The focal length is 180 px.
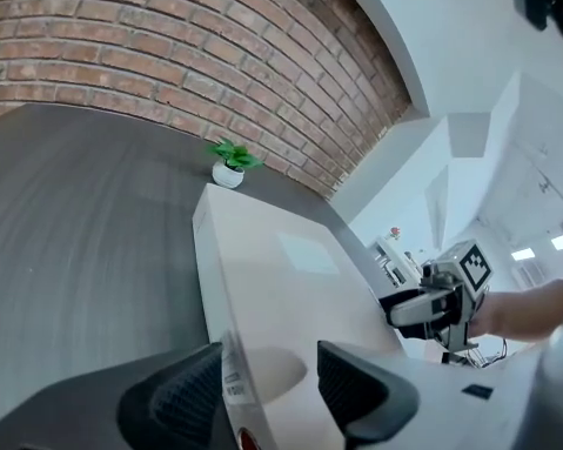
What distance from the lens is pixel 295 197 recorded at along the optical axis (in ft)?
1.969

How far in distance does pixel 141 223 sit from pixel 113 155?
0.179 m

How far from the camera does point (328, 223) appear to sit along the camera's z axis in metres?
0.613

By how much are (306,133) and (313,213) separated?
339mm

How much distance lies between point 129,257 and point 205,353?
134 mm

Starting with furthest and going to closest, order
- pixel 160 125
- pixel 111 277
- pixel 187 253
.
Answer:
1. pixel 160 125
2. pixel 187 253
3. pixel 111 277

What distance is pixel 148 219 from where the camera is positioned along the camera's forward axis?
0.594 ft

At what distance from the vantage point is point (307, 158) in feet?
2.511

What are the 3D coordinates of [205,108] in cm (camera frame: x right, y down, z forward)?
(-22.2, -36.3, 47.7)

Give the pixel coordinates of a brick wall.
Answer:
(185, 48)

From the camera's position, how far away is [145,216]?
0.180 metres

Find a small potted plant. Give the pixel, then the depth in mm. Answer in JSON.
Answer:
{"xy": [229, 162], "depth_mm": 311}

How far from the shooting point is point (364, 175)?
880 mm

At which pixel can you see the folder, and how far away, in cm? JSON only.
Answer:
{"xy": [277, 283], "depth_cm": 12.0}

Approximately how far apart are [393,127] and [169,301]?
111.1cm

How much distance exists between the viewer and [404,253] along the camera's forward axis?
8.309 ft

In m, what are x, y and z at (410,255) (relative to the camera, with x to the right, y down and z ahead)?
(2.231, 0.452, 2.687)

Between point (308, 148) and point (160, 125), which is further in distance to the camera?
point (308, 148)

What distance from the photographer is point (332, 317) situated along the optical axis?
124 mm

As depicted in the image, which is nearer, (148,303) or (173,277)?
(148,303)
